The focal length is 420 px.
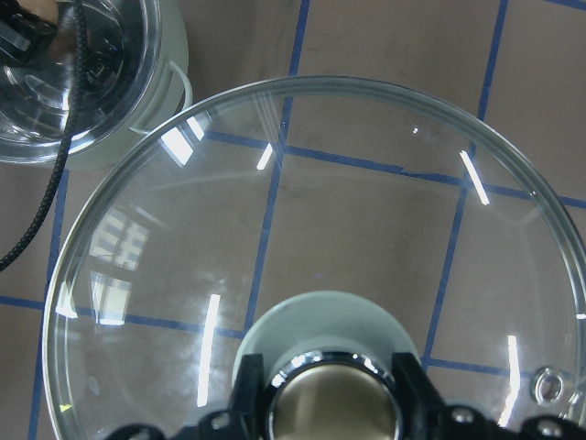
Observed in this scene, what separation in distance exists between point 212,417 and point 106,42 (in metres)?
0.44

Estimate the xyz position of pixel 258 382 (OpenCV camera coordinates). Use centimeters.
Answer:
(-1.3, 5.3, 13.5)

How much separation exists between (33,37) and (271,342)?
0.31 meters

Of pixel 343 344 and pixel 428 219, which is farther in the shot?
pixel 428 219

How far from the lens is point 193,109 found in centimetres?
18.7

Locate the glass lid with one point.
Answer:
[366, 230]

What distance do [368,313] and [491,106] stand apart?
0.46 metres

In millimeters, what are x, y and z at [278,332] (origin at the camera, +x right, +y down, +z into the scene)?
(-7, 40, 148)

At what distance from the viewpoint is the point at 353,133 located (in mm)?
496

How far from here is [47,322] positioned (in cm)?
18.4

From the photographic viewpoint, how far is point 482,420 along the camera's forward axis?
0.11 m

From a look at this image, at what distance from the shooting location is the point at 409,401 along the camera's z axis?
13.2cm

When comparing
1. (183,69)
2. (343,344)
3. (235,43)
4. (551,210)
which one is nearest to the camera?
(343,344)

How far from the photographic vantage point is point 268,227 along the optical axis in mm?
481

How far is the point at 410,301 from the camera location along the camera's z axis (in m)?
0.54

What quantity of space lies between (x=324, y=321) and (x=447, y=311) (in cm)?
44.1

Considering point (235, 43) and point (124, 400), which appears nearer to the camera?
point (124, 400)

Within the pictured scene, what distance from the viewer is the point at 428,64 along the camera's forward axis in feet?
1.67
